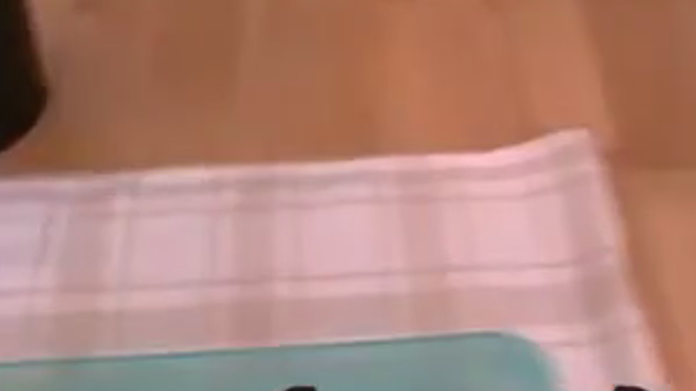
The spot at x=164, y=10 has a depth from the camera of 44 centimeters.
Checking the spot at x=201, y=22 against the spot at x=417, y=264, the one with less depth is the spot at x=417, y=264.
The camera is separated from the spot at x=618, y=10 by 44 centimeters.
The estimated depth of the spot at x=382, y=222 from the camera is 34 centimeters.
